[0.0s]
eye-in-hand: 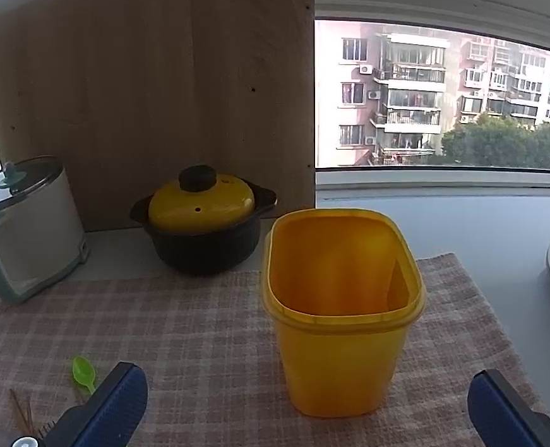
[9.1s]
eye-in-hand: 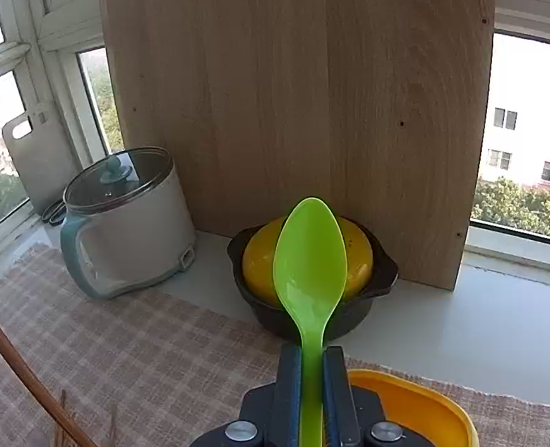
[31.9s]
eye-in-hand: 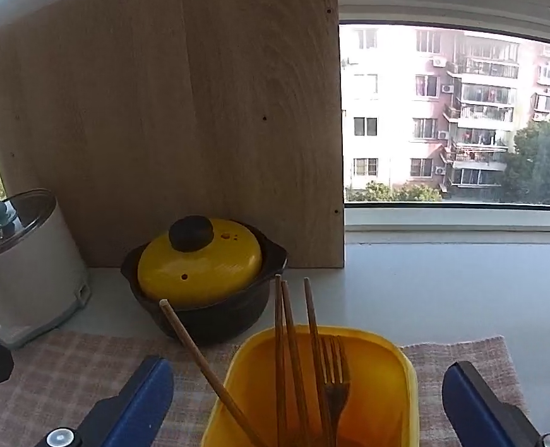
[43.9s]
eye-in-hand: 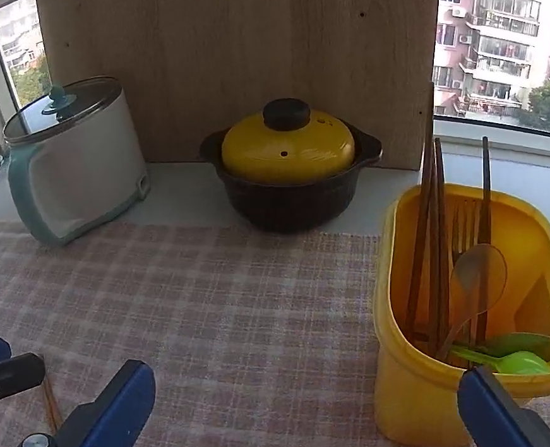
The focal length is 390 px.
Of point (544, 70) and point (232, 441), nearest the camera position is point (232, 441).
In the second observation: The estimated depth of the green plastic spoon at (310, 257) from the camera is 5 inches.
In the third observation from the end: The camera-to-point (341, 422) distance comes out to 3 inches.
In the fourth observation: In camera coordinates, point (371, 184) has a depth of 19 inches.
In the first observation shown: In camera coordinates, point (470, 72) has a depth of 25 inches.
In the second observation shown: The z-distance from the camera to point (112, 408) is 15 inches.
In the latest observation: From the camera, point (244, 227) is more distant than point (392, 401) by 9 inches.
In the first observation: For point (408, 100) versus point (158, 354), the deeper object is point (408, 100).
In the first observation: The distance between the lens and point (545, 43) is 22 inches.
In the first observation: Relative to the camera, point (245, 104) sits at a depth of 22 inches.
